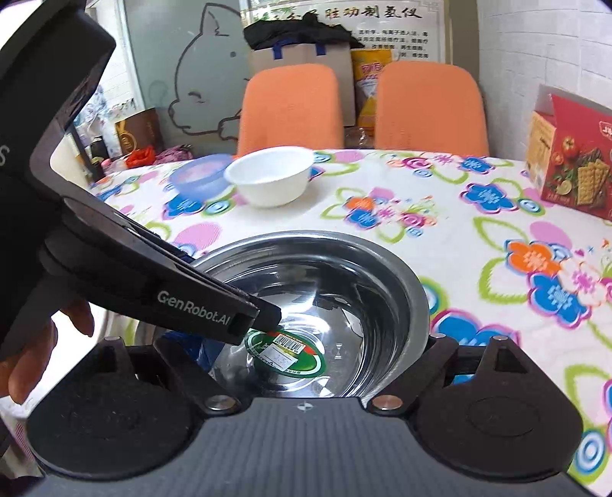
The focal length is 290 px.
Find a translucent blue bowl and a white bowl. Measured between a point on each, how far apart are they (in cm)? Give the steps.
Translucent blue bowl: pixel (198, 182), depth ≈ 35.1 cm
White bowl: pixel (266, 166), depth ≈ 39.3 cm
Offset in the image plane ≈ 9.1 cm
Depth offset = 39.3 - 35.1 = 4.2 cm
Total distance = sqrt(offset in the image plane^2 + depth offset^2) = sqrt(9.1^2 + 4.2^2) = 10.0 cm
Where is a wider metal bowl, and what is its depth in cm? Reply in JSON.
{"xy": [349, 299], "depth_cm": 15.2}
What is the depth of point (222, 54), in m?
1.200
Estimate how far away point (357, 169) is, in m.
0.412
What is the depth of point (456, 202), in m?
0.317
